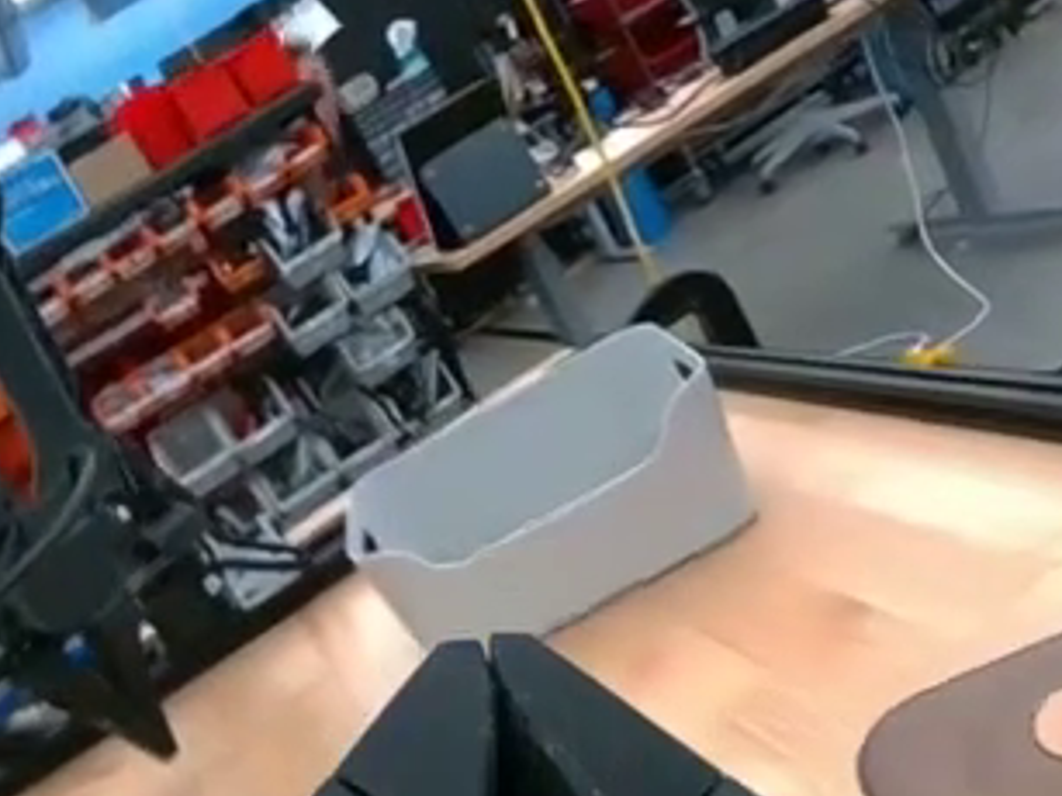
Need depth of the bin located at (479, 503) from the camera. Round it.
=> 65 cm
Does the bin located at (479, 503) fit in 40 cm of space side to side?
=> yes
